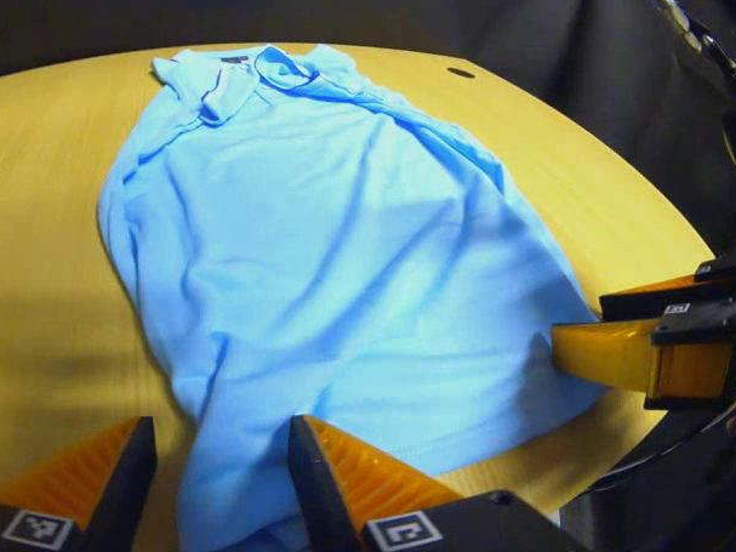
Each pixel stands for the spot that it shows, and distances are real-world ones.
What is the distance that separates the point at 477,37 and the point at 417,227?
2.421ft

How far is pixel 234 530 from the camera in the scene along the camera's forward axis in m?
0.104

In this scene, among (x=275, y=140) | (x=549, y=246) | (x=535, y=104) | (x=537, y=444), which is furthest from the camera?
(x=535, y=104)

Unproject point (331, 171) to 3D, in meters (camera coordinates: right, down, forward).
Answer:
(-0.024, -0.086, 0.280)

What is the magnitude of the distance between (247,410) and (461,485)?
104 mm

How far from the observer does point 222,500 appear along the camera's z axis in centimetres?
11.0

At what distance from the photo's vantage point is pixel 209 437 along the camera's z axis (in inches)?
4.90

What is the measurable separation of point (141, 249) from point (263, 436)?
0.424 feet

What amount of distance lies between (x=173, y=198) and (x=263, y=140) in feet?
0.353

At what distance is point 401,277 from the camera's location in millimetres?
214

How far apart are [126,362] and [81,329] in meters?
0.031

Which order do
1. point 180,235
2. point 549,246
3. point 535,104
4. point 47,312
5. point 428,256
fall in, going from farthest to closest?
point 535,104 → point 549,246 → point 428,256 → point 180,235 → point 47,312

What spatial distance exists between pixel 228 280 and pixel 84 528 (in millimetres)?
150

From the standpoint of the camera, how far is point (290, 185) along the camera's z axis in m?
0.257

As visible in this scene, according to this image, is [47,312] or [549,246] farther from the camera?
[549,246]

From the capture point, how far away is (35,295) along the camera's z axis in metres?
0.147

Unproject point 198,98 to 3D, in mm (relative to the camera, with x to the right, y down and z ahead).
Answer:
(-156, -202, 327)

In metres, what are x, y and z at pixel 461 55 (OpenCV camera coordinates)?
(0.259, -0.537, 0.738)

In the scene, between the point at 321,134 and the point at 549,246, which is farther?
the point at 321,134

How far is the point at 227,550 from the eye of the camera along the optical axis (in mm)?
101

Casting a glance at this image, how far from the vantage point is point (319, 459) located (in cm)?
10.9

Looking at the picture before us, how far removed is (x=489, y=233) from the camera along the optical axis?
0.856 ft

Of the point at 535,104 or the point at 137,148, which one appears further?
the point at 535,104
